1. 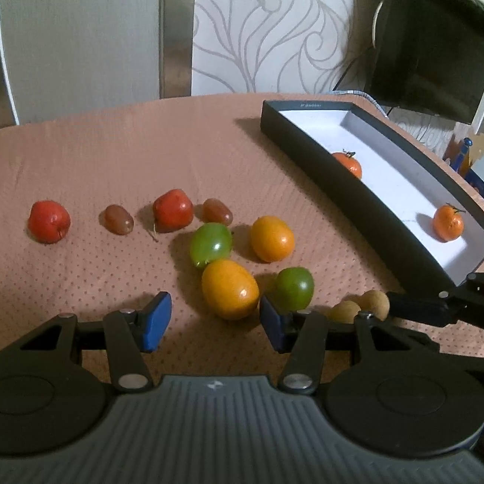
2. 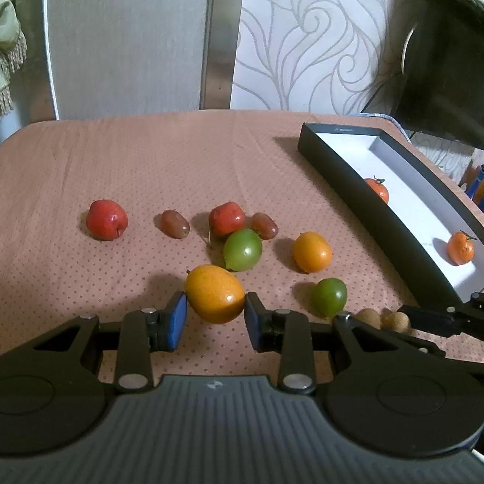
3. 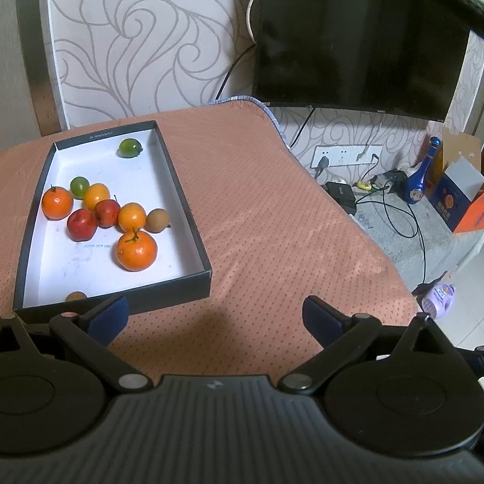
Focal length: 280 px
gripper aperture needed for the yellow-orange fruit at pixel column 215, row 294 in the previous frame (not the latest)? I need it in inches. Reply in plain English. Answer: Close to 1.4 inches.
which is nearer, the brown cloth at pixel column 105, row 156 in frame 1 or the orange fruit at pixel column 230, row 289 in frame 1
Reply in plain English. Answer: The closer one is the orange fruit.
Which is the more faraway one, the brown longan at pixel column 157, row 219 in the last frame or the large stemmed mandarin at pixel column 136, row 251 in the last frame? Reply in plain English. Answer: Looks like the brown longan.
